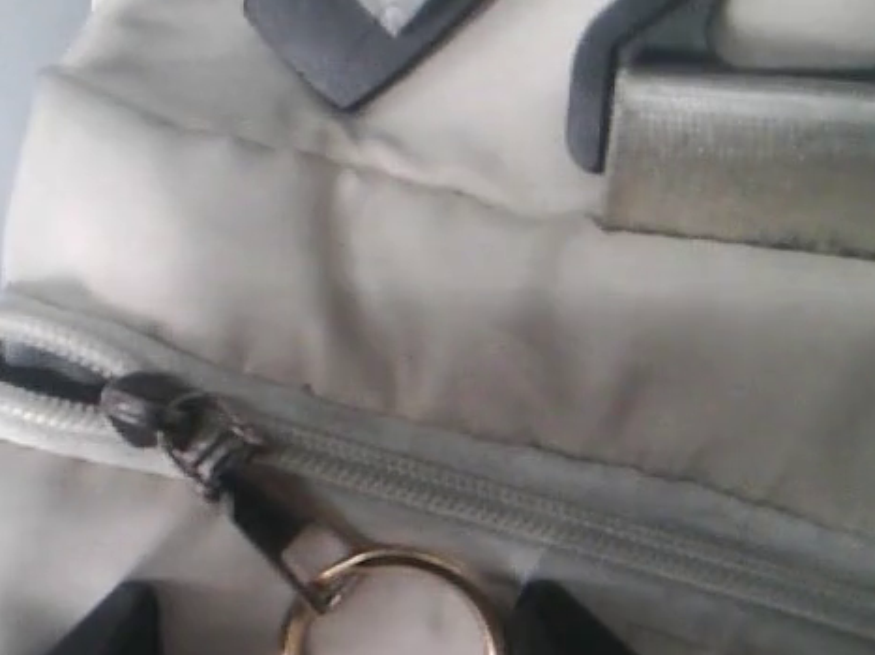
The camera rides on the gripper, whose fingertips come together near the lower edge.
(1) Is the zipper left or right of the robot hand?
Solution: I'd say left.
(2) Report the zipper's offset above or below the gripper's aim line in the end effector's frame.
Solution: The zipper is 4 centimetres up.
